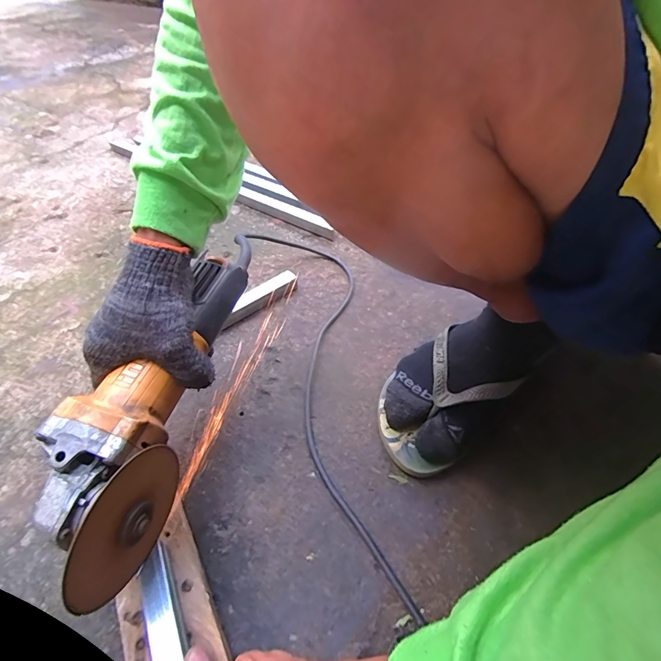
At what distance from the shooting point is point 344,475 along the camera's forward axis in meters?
0.367

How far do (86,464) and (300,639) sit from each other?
198mm

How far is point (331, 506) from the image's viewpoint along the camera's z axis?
347 mm

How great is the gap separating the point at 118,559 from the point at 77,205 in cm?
67.8

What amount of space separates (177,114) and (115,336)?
0.176 m

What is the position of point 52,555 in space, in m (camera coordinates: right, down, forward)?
(-0.235, 0.189, 0.327)

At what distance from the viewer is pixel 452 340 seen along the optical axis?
0.411 meters

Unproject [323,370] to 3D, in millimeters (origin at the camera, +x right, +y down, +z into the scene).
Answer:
(-9, 46, 451)

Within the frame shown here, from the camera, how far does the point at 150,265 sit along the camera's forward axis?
0.294 m

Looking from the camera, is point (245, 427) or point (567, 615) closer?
point (567, 615)

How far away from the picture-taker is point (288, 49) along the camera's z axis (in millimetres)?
108

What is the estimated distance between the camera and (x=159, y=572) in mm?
288

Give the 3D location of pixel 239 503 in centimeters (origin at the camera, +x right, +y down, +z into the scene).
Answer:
(-8.2, 15.7, 35.1)

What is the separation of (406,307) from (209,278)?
261 millimetres

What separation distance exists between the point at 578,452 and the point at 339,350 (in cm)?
26.5

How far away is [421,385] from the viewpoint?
0.387 metres

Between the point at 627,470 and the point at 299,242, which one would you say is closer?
the point at 627,470

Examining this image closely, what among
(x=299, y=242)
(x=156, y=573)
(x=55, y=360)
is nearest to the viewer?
(x=156, y=573)

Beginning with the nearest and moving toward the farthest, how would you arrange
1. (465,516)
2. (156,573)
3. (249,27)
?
(249,27) < (156,573) < (465,516)

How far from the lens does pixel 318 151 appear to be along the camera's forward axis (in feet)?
0.434

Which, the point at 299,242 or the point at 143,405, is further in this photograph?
the point at 299,242

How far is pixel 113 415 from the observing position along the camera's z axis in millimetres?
270

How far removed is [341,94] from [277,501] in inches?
13.04
